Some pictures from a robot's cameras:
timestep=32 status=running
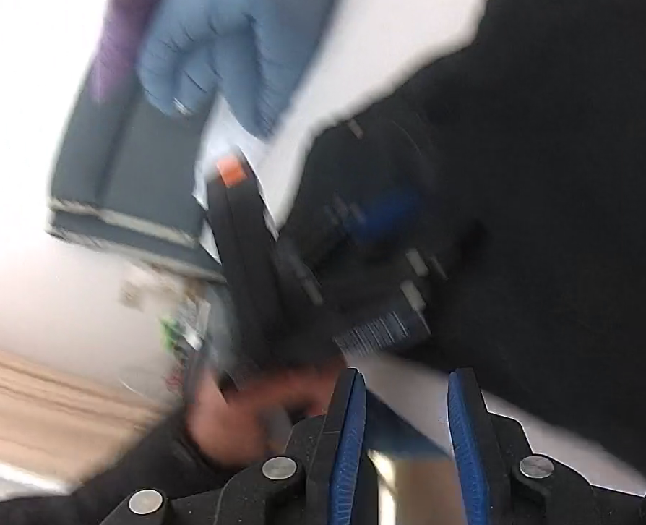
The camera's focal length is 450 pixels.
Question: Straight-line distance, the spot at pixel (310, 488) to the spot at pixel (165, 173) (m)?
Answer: approximately 1.84 m

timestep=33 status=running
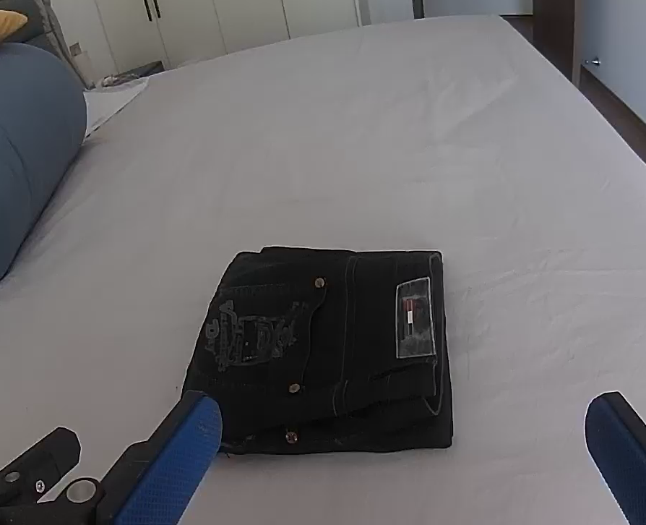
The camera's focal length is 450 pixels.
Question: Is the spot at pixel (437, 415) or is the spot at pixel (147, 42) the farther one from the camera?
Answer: the spot at pixel (147, 42)

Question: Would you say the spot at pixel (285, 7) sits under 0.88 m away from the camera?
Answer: no

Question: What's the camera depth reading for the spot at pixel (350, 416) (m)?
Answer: approximately 0.36 m

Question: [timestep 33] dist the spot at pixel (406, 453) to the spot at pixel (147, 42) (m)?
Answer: approximately 2.82 m

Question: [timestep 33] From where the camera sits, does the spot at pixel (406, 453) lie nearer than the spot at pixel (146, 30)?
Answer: yes

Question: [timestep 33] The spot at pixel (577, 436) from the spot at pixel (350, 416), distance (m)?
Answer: approximately 0.20 m

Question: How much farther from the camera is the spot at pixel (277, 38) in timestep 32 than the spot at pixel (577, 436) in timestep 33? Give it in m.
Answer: 0.57 m

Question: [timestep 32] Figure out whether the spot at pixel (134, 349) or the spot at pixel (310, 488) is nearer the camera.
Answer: the spot at pixel (310, 488)

